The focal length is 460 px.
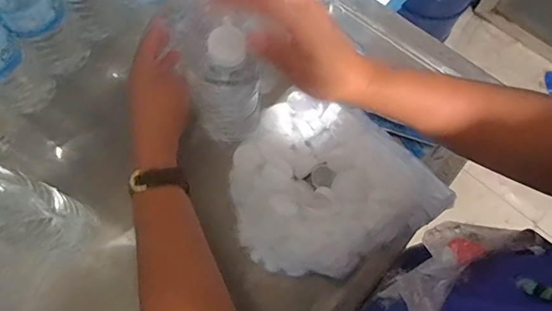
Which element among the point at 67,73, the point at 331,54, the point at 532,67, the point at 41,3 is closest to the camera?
the point at 331,54

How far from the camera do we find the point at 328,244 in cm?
46.9

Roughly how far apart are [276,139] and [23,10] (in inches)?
11.37

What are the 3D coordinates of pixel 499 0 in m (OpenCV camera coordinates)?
(0.732, -0.507, 1.525)

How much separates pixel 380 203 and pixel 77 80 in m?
0.394

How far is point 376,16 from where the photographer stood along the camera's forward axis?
61.0cm

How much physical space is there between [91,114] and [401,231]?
0.406 m

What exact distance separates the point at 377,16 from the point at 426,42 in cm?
7.2

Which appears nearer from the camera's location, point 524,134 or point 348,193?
point 524,134

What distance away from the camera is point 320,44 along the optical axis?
1.205 feet

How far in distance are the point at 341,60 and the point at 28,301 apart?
415 mm

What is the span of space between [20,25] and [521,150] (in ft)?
1.575

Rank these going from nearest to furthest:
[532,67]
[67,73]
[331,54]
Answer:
[331,54] → [67,73] → [532,67]

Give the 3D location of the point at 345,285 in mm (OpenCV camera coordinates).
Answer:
(76, 142, 510)

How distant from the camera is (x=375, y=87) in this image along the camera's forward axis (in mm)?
380

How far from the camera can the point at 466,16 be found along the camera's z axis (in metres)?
1.571

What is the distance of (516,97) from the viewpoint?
0.377 meters

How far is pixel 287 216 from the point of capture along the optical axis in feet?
1.570

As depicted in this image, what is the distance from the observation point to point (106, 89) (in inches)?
23.74

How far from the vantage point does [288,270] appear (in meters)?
0.499

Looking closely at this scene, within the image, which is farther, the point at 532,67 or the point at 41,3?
the point at 532,67

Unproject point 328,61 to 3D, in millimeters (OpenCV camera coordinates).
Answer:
(42, -75, 371)

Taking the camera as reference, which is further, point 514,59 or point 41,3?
point 514,59
